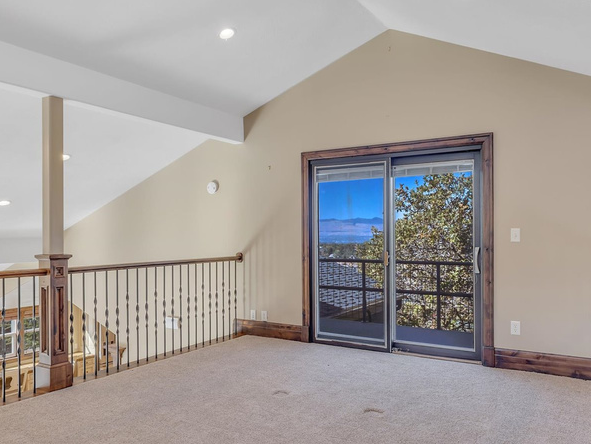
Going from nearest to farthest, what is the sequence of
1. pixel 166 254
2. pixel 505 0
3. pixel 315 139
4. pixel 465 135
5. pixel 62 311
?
pixel 505 0
pixel 62 311
pixel 465 135
pixel 315 139
pixel 166 254

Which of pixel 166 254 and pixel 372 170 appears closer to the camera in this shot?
pixel 372 170

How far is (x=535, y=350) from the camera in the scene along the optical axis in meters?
4.23

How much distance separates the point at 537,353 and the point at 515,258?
80 cm

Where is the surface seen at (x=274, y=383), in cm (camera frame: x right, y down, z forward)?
(-17, 125, 386)

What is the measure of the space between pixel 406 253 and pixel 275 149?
1.81m

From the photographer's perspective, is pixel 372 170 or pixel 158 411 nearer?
pixel 158 411

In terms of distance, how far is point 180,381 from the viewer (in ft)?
12.8

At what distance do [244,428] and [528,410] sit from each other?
1.86 meters

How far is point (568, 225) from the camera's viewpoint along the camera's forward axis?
412 cm

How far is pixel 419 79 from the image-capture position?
15.5ft

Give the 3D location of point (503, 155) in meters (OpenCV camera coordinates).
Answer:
(1.75, -0.56, 4.37)

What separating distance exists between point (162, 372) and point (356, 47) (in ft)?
11.6

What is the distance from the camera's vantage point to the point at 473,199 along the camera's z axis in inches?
180

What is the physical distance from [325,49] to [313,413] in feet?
11.0

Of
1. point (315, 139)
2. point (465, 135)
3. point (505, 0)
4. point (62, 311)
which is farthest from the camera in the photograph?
point (315, 139)

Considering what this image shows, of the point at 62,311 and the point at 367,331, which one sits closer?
the point at 62,311

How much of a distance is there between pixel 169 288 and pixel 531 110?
4.65 m

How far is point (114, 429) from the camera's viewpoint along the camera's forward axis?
115 inches

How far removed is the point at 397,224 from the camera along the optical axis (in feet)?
16.2

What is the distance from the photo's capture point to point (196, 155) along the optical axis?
6.14m

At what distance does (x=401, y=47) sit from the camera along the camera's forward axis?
4.83 m

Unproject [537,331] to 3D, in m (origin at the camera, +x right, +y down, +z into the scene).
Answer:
(1.99, 0.91, 4.23)
